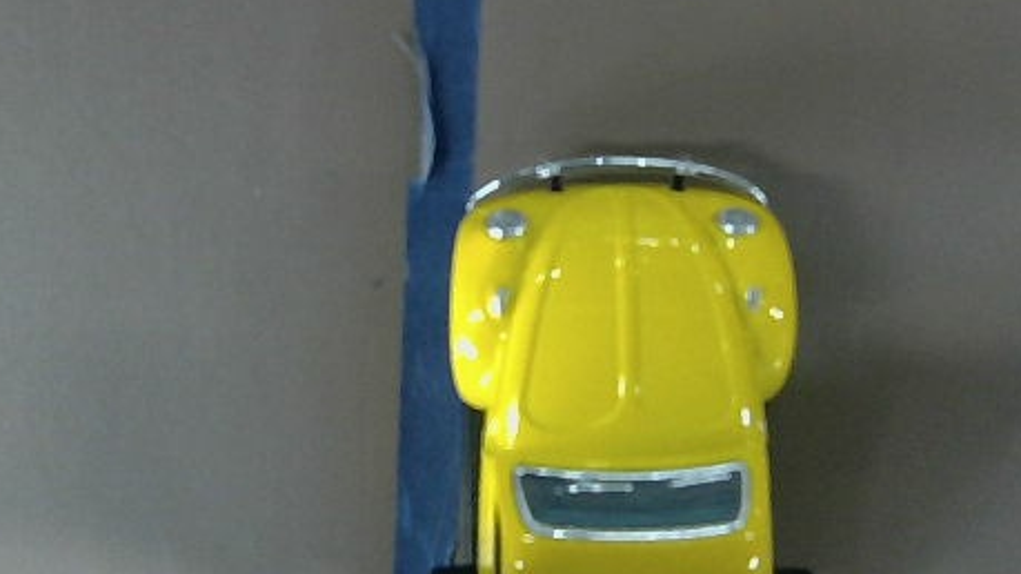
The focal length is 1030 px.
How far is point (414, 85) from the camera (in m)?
0.155
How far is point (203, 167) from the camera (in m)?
0.156
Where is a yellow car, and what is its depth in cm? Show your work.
Location: (626, 283)
Edge pixels: (479, 472), (768, 472)
Span in the image = 768 − 479 = 289 px
Actual span ≈ 3.7 cm
Depth = focal length × actual span / span in the image = 1030 × 3.7 / 289 = 13.2 cm
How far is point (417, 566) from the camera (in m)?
0.166
